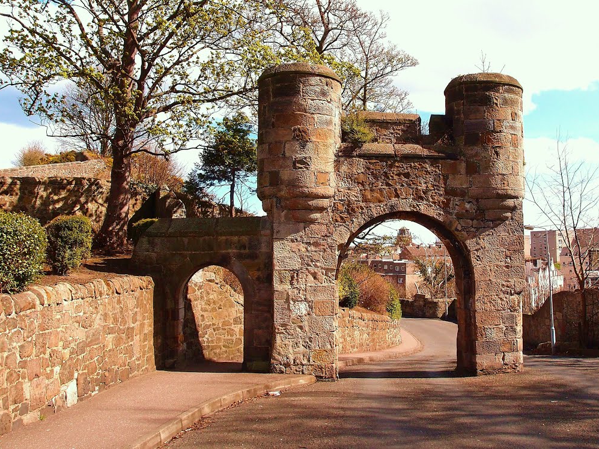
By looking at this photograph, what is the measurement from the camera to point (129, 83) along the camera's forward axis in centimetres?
1422

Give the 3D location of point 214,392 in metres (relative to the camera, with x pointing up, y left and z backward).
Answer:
(-2.56, 1.30, -8.10)

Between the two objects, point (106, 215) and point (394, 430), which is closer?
point (394, 430)

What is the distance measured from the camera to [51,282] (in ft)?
24.1

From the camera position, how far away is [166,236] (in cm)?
1029

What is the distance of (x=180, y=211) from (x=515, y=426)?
10.5 meters

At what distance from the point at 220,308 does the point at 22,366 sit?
741 centimetres

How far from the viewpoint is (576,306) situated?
16.9m

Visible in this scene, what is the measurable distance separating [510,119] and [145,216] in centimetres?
1245

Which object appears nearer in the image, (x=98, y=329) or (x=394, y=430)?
(x=394, y=430)

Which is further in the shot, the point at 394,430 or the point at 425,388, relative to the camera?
the point at 425,388

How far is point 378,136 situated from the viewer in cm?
1032

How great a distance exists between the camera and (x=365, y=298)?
23.3 metres

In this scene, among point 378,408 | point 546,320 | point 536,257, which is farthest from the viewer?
point 536,257

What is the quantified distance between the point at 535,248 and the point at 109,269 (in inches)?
2042

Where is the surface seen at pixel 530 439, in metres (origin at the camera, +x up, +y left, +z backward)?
(-2.40, -2.58, -5.94)

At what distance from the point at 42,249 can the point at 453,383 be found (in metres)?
6.94

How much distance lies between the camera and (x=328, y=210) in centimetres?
977

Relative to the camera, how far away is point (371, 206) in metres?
9.88

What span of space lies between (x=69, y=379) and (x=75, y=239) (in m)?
2.28

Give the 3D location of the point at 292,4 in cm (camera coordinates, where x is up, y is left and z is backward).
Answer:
(791, 26, -1908)

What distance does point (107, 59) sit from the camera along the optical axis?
1424 centimetres

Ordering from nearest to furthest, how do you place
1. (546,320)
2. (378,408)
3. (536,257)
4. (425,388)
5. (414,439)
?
(414,439) → (378,408) → (425,388) → (546,320) → (536,257)
